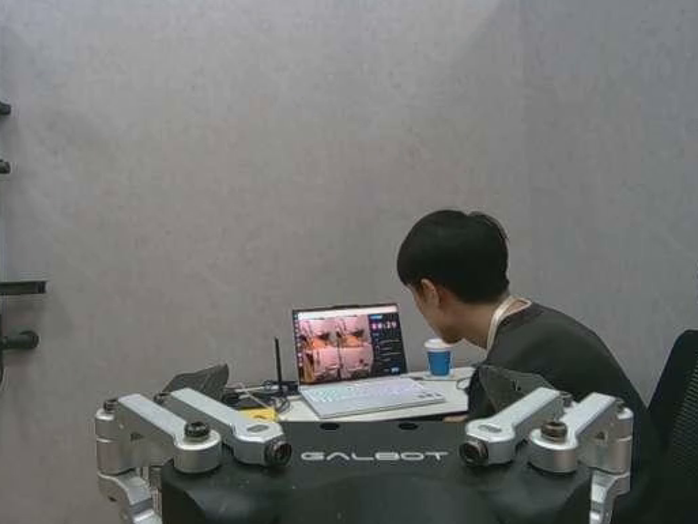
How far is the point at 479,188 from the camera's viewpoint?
1.975 m

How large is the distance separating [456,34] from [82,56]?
130.1 cm

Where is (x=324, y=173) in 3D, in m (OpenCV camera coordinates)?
(-0.084, -0.307, 1.841)

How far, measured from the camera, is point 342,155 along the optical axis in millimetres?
1856

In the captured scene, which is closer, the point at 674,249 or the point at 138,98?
the point at 674,249

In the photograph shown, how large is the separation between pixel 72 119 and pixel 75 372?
31.63 inches

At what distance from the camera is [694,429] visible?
40.24 inches

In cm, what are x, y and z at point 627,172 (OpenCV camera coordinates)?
(79.8, -25.8, 153.9)

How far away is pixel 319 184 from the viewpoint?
1.835m

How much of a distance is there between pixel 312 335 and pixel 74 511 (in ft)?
3.060

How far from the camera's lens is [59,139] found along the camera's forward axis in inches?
64.69

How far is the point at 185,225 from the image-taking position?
1.731 m

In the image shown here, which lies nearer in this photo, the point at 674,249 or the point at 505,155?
the point at 674,249

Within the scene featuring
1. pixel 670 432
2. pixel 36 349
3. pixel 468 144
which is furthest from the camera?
pixel 468 144

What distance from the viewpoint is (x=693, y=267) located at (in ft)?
4.428

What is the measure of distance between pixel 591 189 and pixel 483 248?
914 mm

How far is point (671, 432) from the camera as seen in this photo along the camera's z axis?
109.1cm

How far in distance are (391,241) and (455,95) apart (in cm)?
59.4

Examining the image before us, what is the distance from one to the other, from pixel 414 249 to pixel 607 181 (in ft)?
3.034

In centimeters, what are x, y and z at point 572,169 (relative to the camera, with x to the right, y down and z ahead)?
(73.9, -30.8, 177.9)

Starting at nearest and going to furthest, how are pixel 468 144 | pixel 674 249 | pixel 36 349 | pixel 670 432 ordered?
1. pixel 670 432
2. pixel 674 249
3. pixel 36 349
4. pixel 468 144

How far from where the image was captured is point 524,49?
1.992 meters

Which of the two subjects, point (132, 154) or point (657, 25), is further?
point (132, 154)
